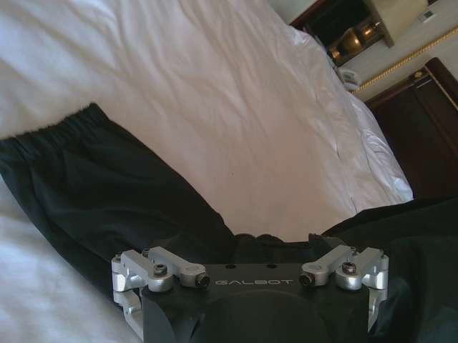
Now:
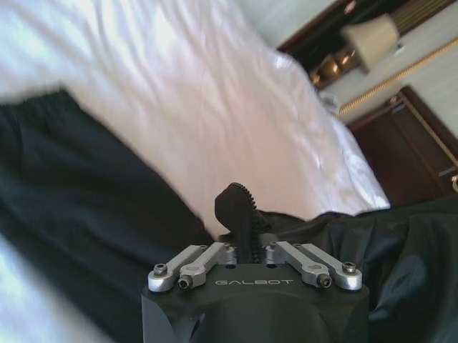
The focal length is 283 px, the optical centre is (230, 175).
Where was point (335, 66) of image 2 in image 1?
[356, 39]
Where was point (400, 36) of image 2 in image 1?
[428, 4]
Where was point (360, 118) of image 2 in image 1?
[381, 94]
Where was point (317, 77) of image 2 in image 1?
[336, 52]
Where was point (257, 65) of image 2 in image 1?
[274, 46]
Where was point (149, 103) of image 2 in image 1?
[170, 106]
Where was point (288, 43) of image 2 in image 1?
[305, 14]
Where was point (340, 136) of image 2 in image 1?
[359, 116]
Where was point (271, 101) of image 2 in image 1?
[288, 85]
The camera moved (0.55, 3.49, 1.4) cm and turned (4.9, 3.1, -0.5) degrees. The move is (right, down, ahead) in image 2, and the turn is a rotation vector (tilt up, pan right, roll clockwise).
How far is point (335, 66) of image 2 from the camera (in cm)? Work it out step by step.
In image 1: (356, 39)
Lens distortion: small
With the camera's turn undone = (356, 39) rotated by (-4.9, -3.1, 0.5) degrees = (335, 71)
Parallax in y = 71 - 66 = 5 px, too small to triangulate
Depth by eye: about 241.4 cm
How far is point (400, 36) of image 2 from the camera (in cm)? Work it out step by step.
In image 1: (428, 4)
Lens distortion: small
With the camera's turn undone = (428, 4) rotated by (-4.9, -3.1, 0.5) degrees = (399, 42)
Parallax in y = 42 - 36 = 6 px, too small to triangulate
Depth by eye: about 243.4 cm
